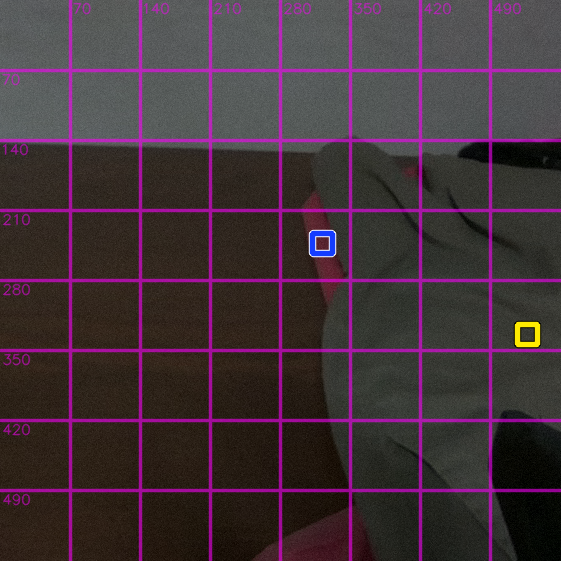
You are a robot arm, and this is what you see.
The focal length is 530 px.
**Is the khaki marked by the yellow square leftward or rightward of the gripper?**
right

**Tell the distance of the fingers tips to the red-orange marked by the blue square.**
~13.5 inches

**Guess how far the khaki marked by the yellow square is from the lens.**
~12.6 inches

